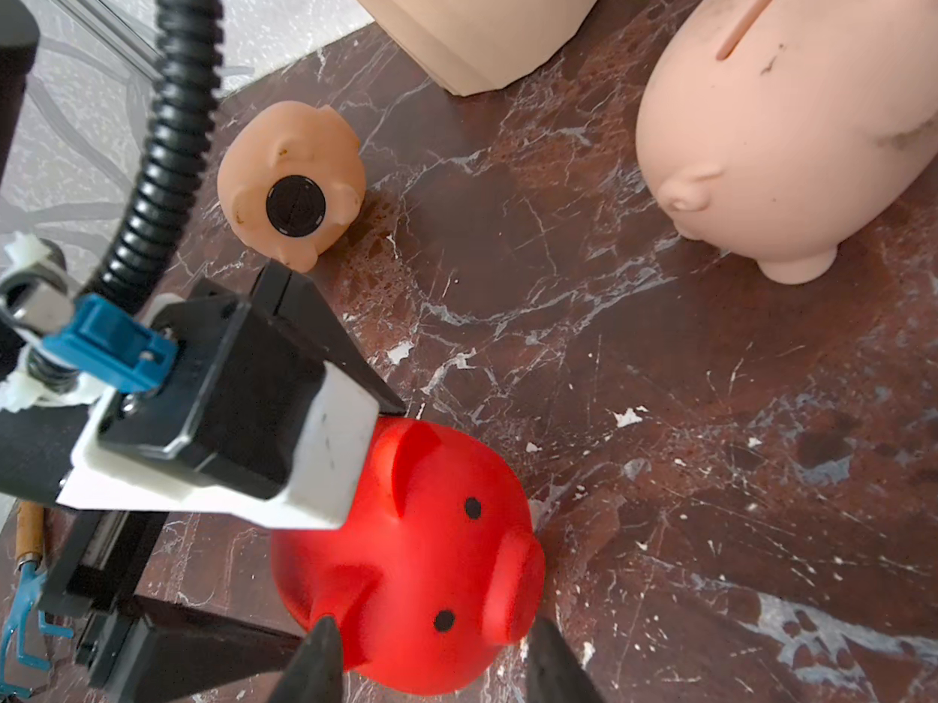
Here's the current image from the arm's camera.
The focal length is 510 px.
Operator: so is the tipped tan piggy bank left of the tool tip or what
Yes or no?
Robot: Yes.
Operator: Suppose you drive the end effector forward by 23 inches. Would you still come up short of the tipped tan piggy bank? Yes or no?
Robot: No.
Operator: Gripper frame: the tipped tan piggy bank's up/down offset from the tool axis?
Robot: Measured in the wrist cam image, the tipped tan piggy bank's vertical distance from the end effector's aim line is 0.6 inches up.
